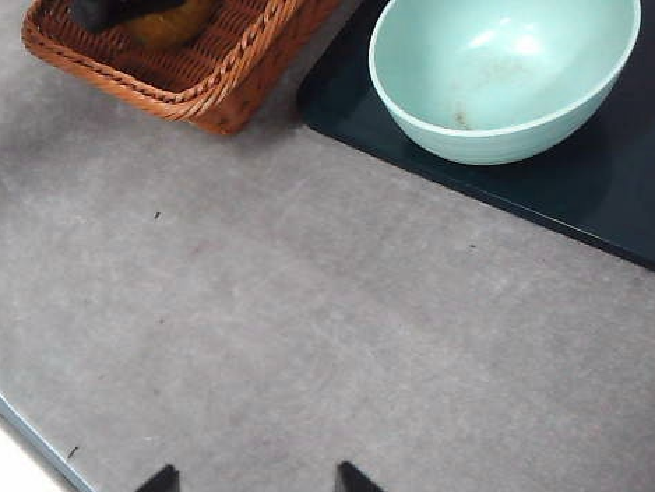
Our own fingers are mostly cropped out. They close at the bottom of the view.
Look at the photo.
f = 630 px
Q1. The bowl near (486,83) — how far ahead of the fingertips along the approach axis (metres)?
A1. 0.275 m

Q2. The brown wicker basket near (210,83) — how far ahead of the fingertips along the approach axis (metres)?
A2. 0.270 m

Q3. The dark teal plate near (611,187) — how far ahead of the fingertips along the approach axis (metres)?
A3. 0.209 m

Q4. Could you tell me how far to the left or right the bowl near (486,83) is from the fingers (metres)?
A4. 0.129 m to the right

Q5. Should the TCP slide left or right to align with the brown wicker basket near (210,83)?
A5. left

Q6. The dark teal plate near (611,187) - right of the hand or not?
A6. yes

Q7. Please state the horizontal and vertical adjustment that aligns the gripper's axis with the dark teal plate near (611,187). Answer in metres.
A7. 0.173 m to the right; 0.027 m up

